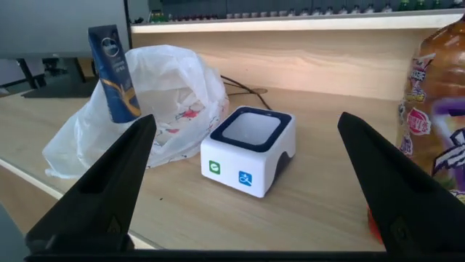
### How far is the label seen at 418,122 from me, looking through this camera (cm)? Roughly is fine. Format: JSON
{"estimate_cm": 17}

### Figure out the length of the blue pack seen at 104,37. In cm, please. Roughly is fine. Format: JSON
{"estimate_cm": 17}

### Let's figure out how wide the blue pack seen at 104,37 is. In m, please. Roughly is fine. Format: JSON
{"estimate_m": 0.05}

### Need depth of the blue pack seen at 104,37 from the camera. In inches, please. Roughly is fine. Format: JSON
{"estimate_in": 16}

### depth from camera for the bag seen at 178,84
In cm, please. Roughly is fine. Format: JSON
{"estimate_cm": 55}

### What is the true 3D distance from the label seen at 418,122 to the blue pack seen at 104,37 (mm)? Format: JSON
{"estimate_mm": 445}

